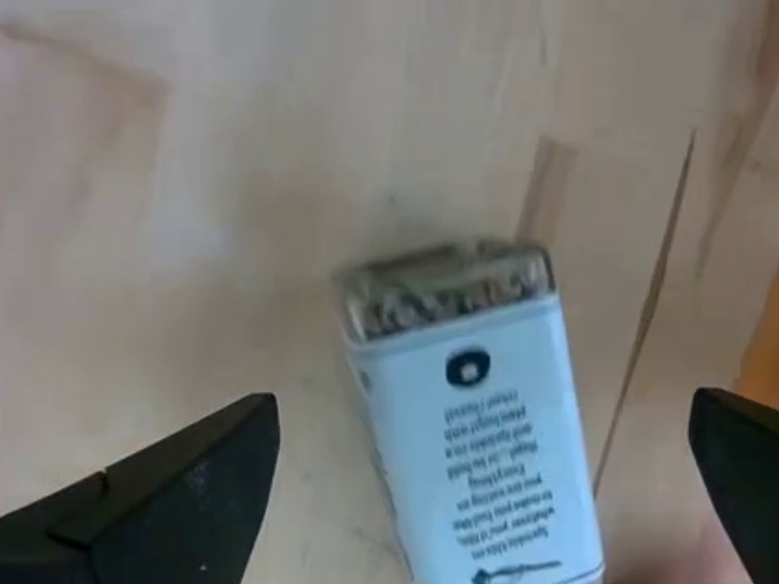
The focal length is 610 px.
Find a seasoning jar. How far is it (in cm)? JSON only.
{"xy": [452, 306], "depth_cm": 11.5}
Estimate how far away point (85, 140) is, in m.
0.130
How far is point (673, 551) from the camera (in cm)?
19.1
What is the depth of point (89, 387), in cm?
13.9
